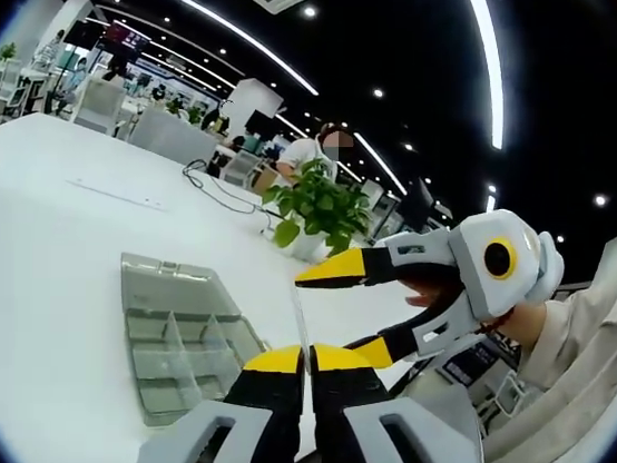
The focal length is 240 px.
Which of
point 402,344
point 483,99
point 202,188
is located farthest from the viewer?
point 483,99

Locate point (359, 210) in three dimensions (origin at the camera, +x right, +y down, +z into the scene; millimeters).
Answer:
(162, -66, 737)

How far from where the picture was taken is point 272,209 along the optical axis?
48.42 inches

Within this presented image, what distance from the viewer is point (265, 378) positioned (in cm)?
7.1

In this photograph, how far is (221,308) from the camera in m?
0.30

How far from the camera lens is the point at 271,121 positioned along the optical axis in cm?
369.6

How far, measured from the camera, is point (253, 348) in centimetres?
25.8

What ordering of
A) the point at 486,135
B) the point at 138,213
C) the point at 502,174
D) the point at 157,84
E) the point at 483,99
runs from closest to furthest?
the point at 138,213 < the point at 483,99 < the point at 486,135 < the point at 502,174 < the point at 157,84

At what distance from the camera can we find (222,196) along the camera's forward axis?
911mm

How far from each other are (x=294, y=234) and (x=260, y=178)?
13.141ft

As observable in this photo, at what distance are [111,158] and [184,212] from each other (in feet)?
1.20

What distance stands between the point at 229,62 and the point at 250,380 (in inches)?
242.79

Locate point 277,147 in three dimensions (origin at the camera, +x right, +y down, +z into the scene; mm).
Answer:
(-769, -2140, 5668)

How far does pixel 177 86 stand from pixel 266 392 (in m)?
6.73

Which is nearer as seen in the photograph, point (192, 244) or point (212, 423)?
point (212, 423)

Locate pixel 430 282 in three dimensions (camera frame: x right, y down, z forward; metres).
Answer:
(0.101, 0.041, 0.172)

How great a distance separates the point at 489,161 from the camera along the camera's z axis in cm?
308.4

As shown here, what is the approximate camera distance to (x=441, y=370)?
2.08 metres

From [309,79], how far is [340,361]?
17.148 ft

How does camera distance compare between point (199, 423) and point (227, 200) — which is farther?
point (227, 200)

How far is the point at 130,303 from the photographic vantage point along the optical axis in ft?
0.65

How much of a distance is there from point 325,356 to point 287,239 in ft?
2.05

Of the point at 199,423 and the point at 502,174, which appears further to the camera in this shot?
the point at 502,174
